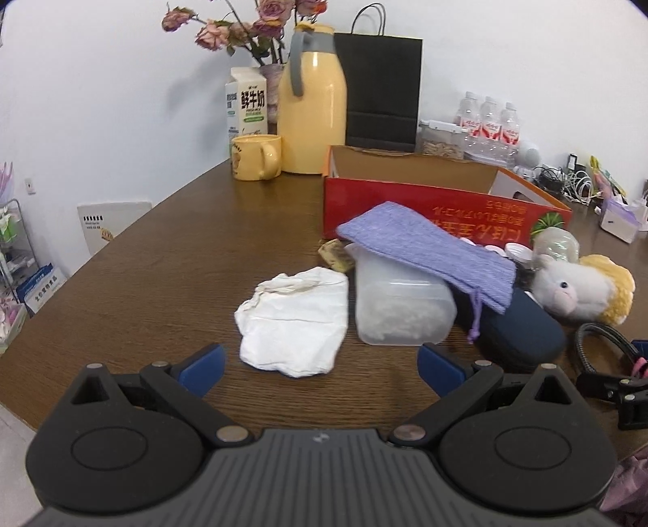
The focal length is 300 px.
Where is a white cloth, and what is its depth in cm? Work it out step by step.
Location: (296, 322)
Edges: (235, 322), (348, 322)
Size in the image = 348 − 235 = 113 px
Physical size ≈ 8.0 cm
Distance = focal length × physical size ÷ size in the image = 300 × 8.0 ÷ 113 = 21.2 cm
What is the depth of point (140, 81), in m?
0.694
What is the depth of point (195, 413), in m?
0.066
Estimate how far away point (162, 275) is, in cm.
27.1
